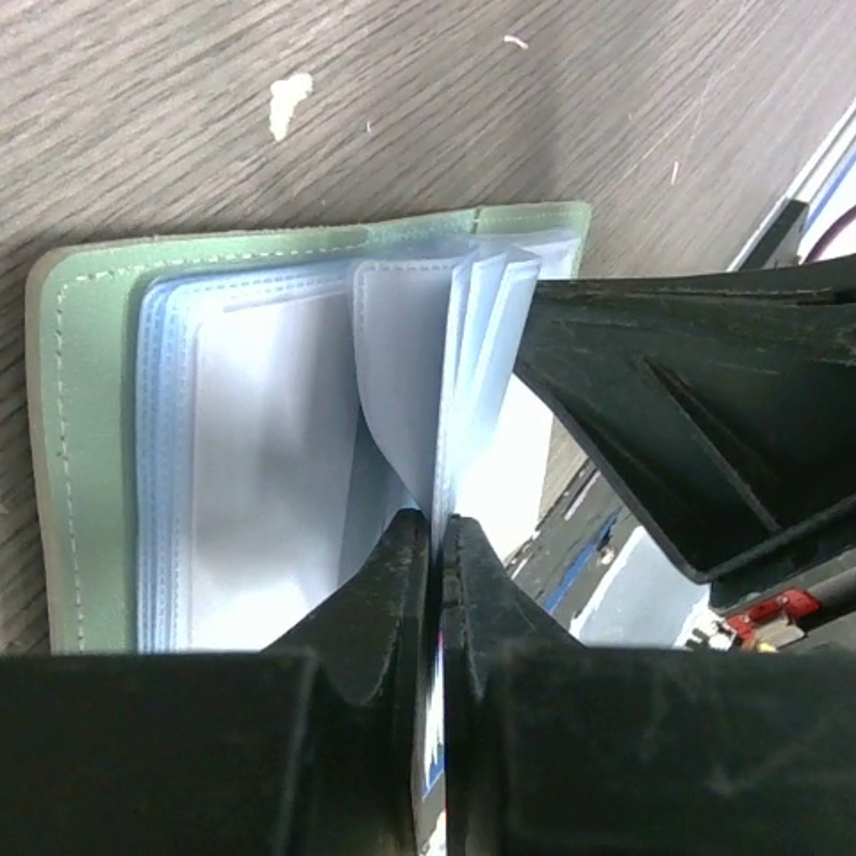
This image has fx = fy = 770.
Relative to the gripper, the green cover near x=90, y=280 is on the left.
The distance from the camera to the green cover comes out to 9.9 cm.
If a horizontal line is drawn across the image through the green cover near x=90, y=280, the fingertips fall below it.
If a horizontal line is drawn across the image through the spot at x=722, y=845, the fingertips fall above it.
